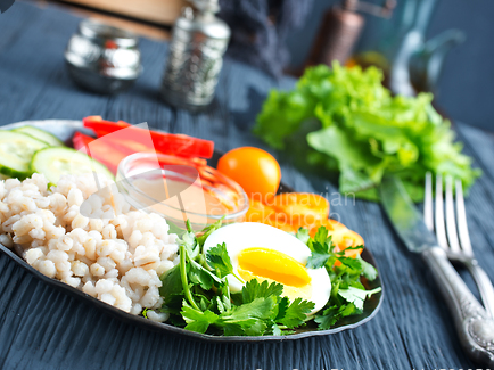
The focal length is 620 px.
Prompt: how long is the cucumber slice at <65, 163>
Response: Roughly 0.04 metres.

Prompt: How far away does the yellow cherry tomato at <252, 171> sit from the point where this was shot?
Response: Roughly 0.35 metres.

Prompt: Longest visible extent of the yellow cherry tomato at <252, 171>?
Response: Roughly 0.04 metres.

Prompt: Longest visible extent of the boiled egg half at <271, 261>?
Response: Roughly 0.06 metres.

